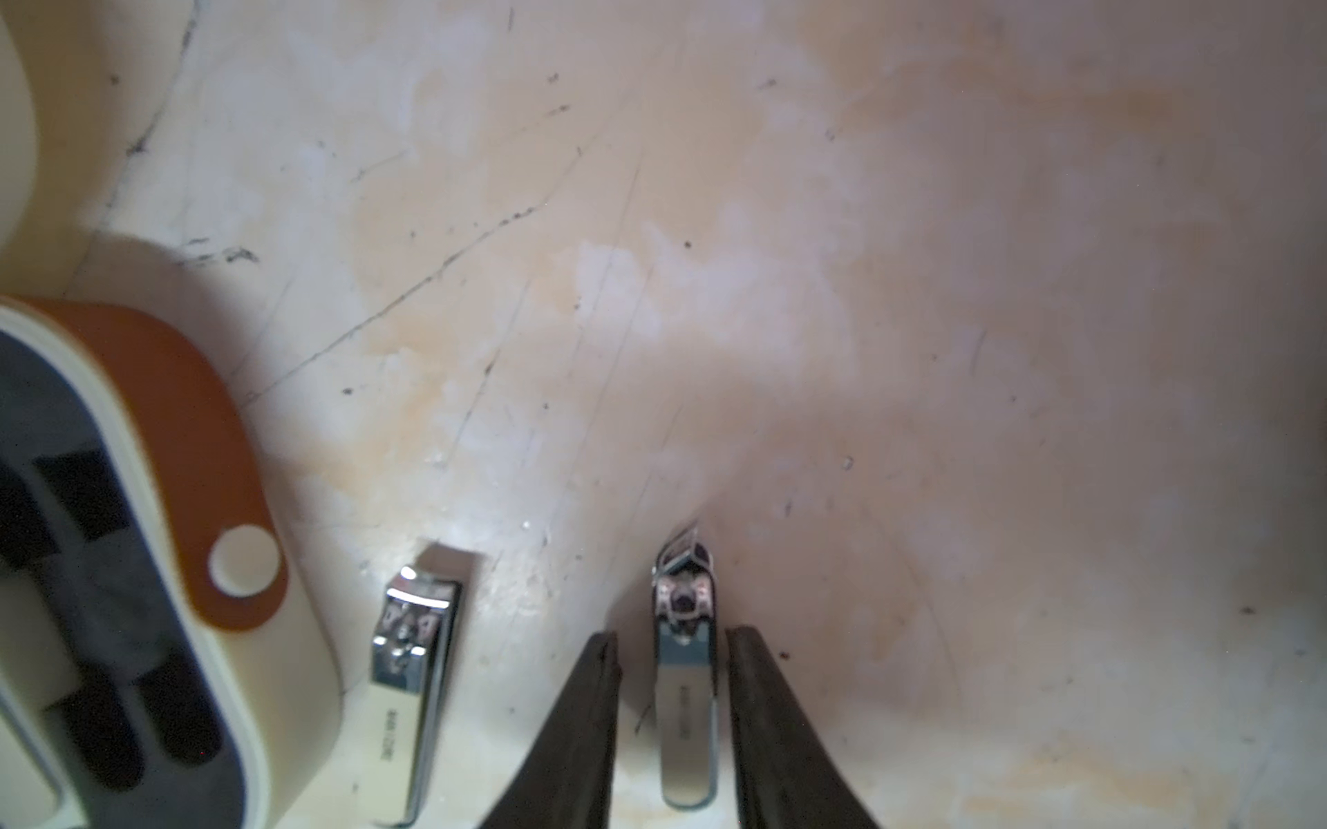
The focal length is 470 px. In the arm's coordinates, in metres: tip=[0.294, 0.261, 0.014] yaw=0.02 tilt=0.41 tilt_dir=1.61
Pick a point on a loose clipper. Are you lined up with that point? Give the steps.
Loose clipper: pixel (685, 707)
Going straight down, the gripper lands at: (666, 674)
Gap right in the image ≈ 0.003 m
Gap up in the image ≈ -0.004 m
Image right, in the arm's axes = (cos(yaw), sin(yaw)) = (cos(0.02), sin(0.02)) = (1.000, 0.020)
Image up, in the arm's axes = (-sin(yaw), cos(yaw)) = (-0.020, 1.000)
Move = gap right × image right + gap up × image up = 0.003 × (1.000, 0.020) + (-0.004) × (-0.020, 1.000) = (0.003, -0.004) m
Goal = tip + move = (0.294, 0.261) + (0.003, -0.004) = (0.297, 0.257) m
Distance to move = √(0.003² + (-0.004)²) = 0.005 m
Lined up (within 0.02 m)? 0.005 < 0.02, so yes
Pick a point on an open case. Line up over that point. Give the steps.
Open case: pixel (302, 689)
Going straight down, the gripper lands at: (666, 674)
Gap right in the image ≈ -0.071 m
Gap up in the image ≈ 0.000 m
Image right, in the arm's axes = (cos(yaw), sin(yaw)) = (cos(0.02), sin(0.02)) = (1.000, 0.020)
Image up, in the arm's axes = (-sin(yaw), cos(yaw)) = (-0.020, 1.000)
Move = gap right × image right + gap up × image up = -0.071 × (1.000, 0.020) + 0.000 × (-0.020, 1.000) = (-0.071, -0.001) m
Goal = tip + move = (0.294, 0.261) + (-0.071, -0.001) = (0.223, 0.260) m
Distance to move = √((-0.071)² + (-0.001)²) = 0.071 m
Lined up before moving (within 0.02 m)? 0.071 ≥ 0.02, so no
